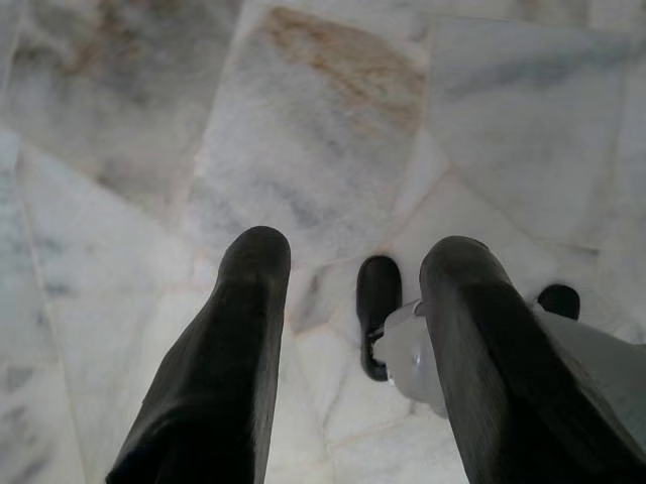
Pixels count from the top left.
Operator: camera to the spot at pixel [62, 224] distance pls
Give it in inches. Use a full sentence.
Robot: The picture puts the spot at pixel [62, 224] at a depth of 25.7 inches.
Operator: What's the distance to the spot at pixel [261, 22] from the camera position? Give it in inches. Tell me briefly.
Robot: The depth of the spot at pixel [261, 22] is 24.6 inches.
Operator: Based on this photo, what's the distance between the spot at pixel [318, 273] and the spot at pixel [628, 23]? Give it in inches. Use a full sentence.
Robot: The actual distance between the spot at pixel [318, 273] and the spot at pixel [628, 23] is close to 24.5 inches.
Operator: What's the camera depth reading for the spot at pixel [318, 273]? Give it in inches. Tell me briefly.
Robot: The spot at pixel [318, 273] sits 25.3 inches from the camera.
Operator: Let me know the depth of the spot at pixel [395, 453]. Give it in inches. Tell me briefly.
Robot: The spot at pixel [395, 453] sits 25.9 inches from the camera.
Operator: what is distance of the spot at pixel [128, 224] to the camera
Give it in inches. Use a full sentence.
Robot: From the lens, the spot at pixel [128, 224] is about 25.6 inches away.
